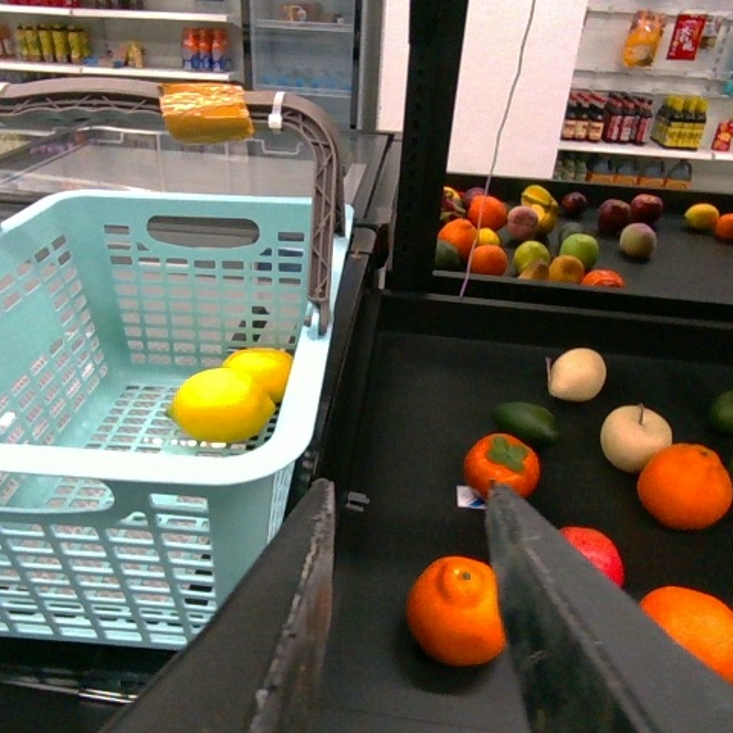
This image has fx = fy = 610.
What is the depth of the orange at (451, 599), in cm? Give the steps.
Real size ≈ 9.1 cm
Opposite edges: (444, 556), (462, 666)
Size in the image = sqrt((462 - 444)^2 + (666 - 556)^2) = 111 px
Depth = focal length * real size / size in the image = 610 * 9.1 / 111 = 50.0 cm
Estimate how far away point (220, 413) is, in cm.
50.9
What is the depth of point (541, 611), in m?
0.08
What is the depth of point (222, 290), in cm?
59.0
